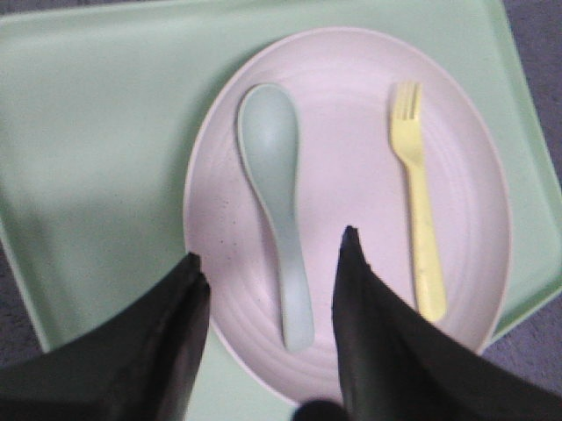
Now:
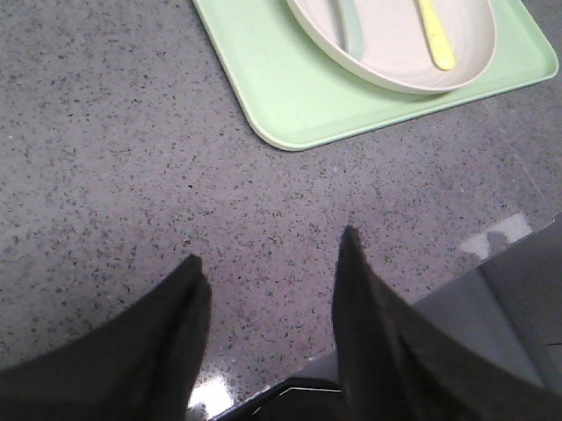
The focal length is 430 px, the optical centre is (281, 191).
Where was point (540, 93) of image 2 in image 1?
[550, 308]
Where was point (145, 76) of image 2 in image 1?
out of view
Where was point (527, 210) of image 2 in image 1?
out of view
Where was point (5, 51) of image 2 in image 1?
out of view
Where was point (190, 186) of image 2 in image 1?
out of view
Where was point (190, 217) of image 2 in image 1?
out of view
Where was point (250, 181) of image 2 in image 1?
out of view
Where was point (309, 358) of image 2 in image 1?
out of view
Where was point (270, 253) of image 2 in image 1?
out of view
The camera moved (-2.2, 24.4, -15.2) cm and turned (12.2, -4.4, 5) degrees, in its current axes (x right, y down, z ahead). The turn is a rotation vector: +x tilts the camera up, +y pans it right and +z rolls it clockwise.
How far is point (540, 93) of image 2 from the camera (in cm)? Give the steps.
In image 1: (550, 308)
Lens distortion: small
Corrected for the turn = (550, 308) rotated by (-12.2, 4.4, -5) degrees = (639, 394)
Shift in y = 394 − 93 = 301 px
Pixels from centre = 394 − 191 = 203 px
Depth = (focal length × move down − pixels from centre × move ahead) / shift = (430 × 24.4 − 203 × (-15.2)) / 301 = (10492 − (-3085.6)) / 301 = 13577.6 / 301 = 45.1 cm
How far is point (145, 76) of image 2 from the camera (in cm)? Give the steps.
In image 1: out of view, so can't triangulate
Depth ≈ 30.0 cm
